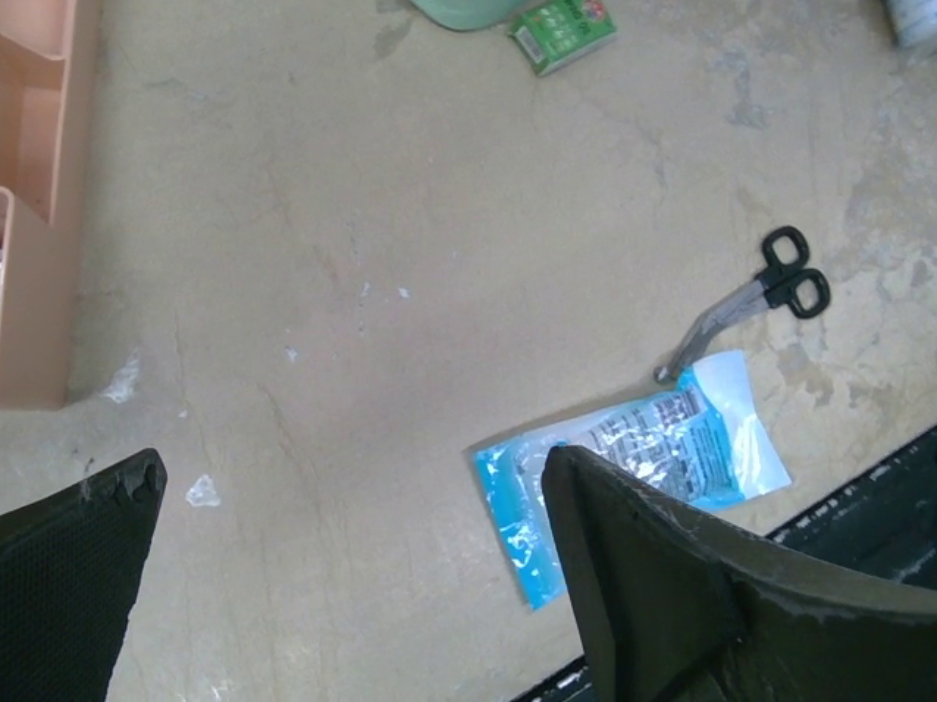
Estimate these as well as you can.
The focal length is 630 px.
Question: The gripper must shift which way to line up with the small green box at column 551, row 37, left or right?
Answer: Right

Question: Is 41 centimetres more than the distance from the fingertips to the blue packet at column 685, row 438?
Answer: Yes

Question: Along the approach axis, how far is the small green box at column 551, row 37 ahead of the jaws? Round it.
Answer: ~31 centimetres

